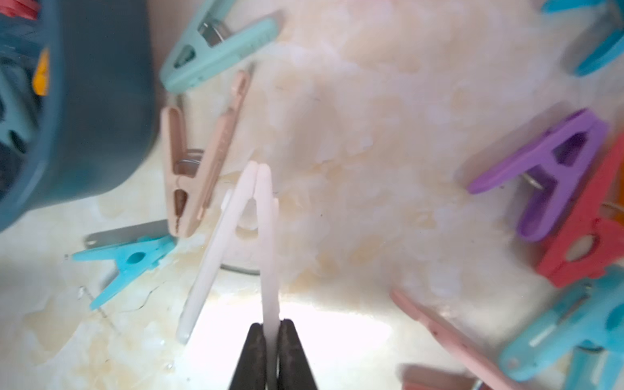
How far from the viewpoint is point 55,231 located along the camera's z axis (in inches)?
5.54

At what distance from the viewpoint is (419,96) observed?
12.6cm

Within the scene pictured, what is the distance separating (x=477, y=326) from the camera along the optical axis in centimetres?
13.1

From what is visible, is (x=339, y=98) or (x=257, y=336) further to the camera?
(x=339, y=98)

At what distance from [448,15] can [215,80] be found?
0.356 ft

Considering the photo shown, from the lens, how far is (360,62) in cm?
12.6

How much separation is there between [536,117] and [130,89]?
0.17 metres

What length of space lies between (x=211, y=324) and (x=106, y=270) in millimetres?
68

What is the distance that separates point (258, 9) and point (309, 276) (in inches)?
4.86

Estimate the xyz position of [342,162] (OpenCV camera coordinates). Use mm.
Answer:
(13, -14, 129)

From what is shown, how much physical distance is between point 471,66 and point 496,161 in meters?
0.04

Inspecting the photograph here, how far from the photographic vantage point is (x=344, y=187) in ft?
0.43

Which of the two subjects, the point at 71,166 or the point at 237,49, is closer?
the point at 71,166

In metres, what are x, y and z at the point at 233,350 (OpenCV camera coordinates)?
(-0.042, 0.075, 0.139)

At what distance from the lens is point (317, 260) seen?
133 millimetres

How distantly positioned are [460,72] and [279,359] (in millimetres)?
126

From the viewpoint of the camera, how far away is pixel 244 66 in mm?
129

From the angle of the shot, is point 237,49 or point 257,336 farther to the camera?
point 237,49

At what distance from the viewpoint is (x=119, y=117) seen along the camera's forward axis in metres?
0.10

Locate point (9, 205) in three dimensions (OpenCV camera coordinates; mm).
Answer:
(-93, 3, 71)

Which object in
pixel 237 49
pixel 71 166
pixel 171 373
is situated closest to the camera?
pixel 71 166

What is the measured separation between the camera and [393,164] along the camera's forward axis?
12.8 centimetres

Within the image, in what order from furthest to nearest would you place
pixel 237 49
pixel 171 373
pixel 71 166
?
pixel 171 373
pixel 237 49
pixel 71 166
